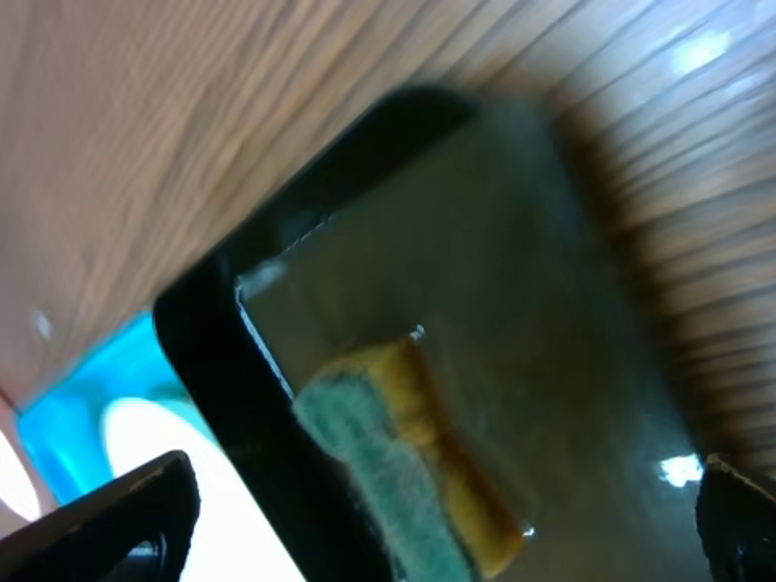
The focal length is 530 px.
**How far away does the sponge seen at (x=403, y=453) sit from the point where this was shot, in cm?**
19.1

**What lateral correction lines the TCP up with the sponge seen at (x=403, y=453), in cm? Use signs: + is right.**
-1.5

